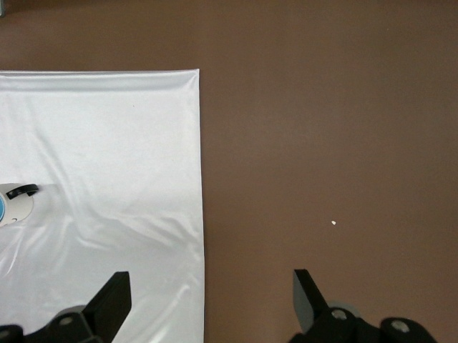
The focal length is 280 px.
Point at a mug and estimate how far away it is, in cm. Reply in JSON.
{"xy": [16, 200], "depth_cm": 56.8}
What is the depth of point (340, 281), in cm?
64.9
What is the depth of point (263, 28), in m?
0.62
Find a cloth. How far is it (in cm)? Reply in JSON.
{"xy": [107, 142], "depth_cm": 62.1}
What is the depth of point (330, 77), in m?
0.62
